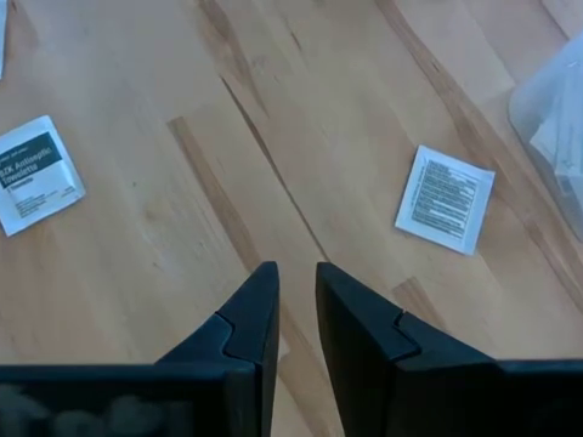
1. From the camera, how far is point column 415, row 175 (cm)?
25.1
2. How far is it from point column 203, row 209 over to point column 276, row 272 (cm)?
14.4
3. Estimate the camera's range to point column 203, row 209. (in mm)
231
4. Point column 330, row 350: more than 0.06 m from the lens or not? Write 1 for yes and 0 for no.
1
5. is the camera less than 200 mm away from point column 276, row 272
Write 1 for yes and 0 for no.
1
